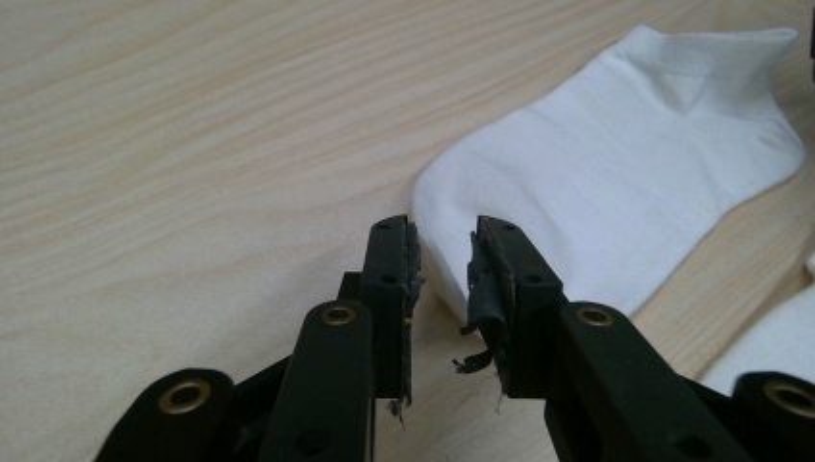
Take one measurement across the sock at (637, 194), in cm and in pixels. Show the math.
Actual span ≈ 8.5 cm
Edge pixels: (566, 81), (679, 260)
Span in pixels = sqrt((679 - 566)^2 + (260 - 81)^2) = 212 px
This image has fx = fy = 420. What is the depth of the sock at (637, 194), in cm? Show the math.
Distance = focal length * actual span / span in pixels = 420 * 8.5 / 212 = 16.8 cm
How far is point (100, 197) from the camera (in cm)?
13.2
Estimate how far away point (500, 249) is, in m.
0.085
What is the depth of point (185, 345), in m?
0.116
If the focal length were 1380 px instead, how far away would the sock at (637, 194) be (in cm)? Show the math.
Distance = focal length * actual span / span in pixels = 1380 * 8.5 / 212 = 55.3 cm
